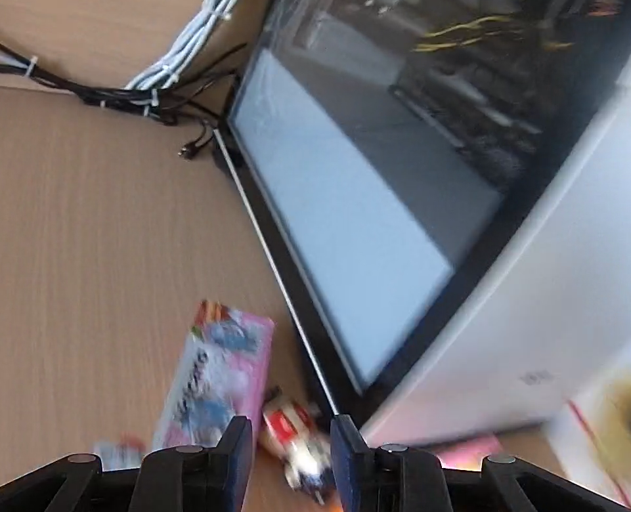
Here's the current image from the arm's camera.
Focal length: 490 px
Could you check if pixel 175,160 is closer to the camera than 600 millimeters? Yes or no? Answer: Yes
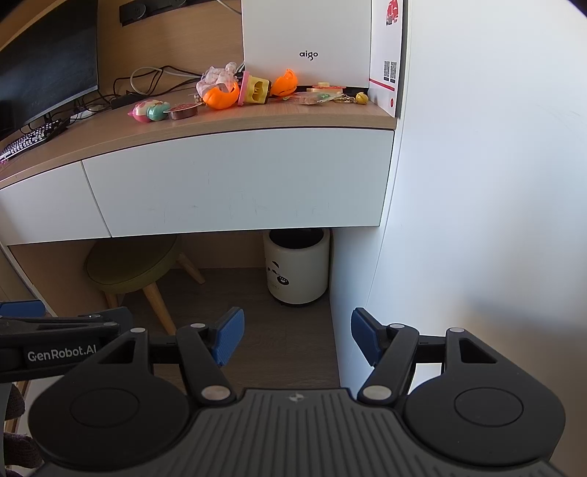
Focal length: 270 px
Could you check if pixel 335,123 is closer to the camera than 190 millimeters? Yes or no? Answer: No
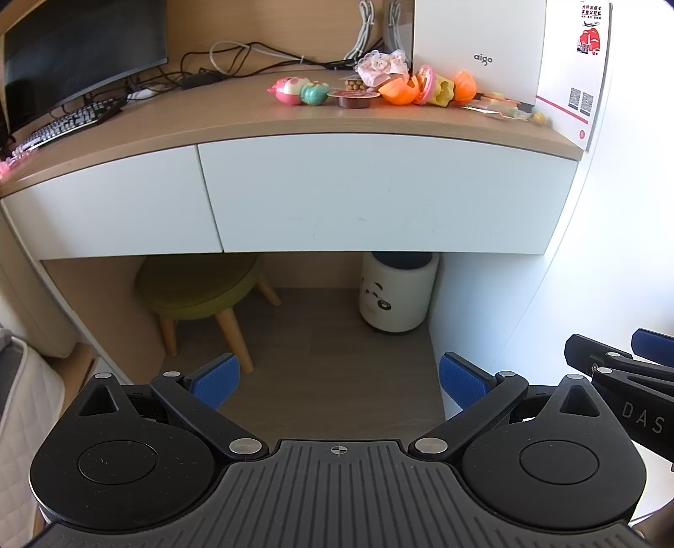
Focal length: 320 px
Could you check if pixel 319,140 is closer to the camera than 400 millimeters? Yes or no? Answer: Yes
